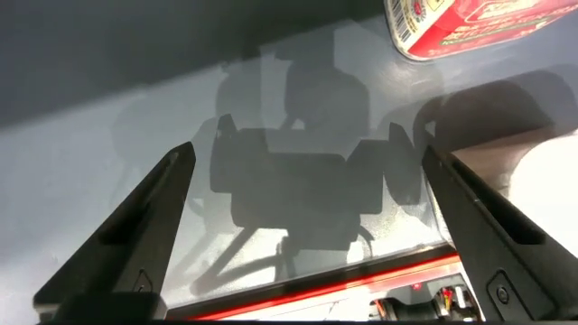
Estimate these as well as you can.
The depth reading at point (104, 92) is eighteen centimetres.
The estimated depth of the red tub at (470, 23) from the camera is thirteen centimetres.
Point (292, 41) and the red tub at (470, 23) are nine centimetres apart.
